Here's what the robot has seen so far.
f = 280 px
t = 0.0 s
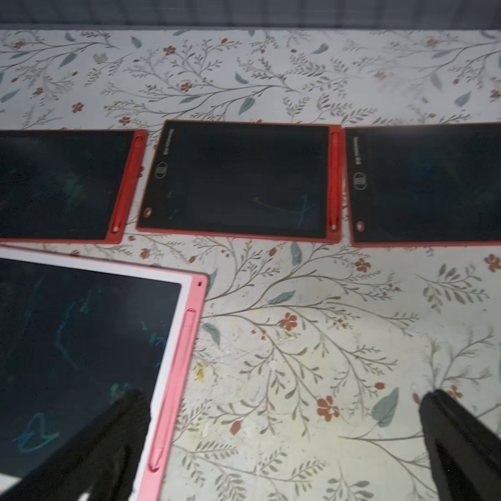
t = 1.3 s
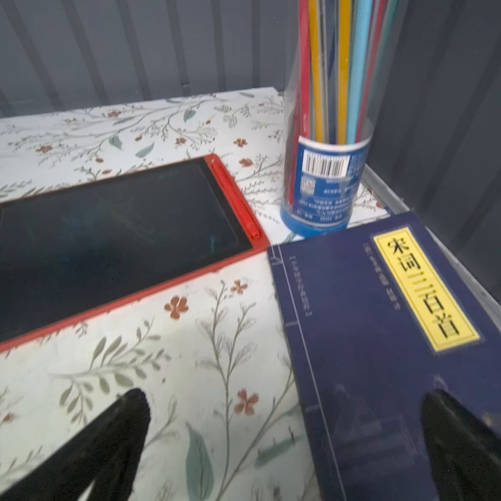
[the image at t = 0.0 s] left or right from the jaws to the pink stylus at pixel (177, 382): left
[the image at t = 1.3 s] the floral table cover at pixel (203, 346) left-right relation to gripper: left
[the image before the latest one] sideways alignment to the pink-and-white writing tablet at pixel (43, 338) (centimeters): left 23
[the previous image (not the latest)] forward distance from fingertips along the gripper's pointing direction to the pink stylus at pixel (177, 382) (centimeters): 11
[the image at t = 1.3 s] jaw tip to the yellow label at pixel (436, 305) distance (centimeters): 14
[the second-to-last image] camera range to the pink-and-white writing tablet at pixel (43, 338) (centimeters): 26
